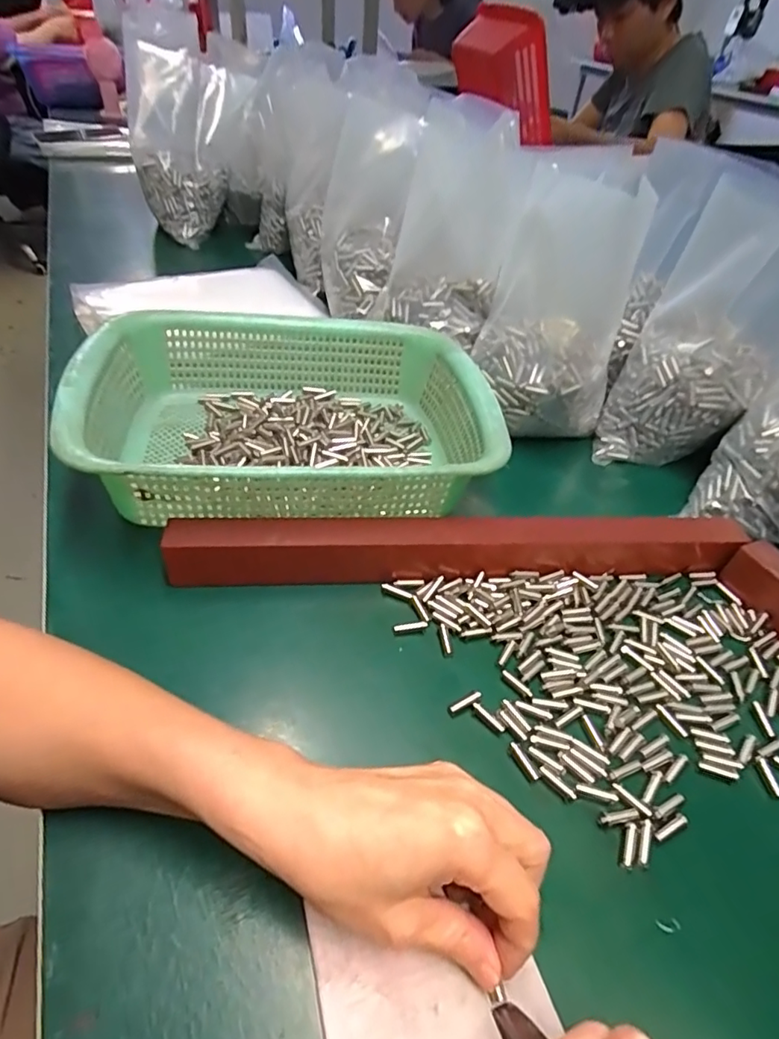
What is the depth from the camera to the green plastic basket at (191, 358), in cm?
43.0
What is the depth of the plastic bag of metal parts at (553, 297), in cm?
46.8
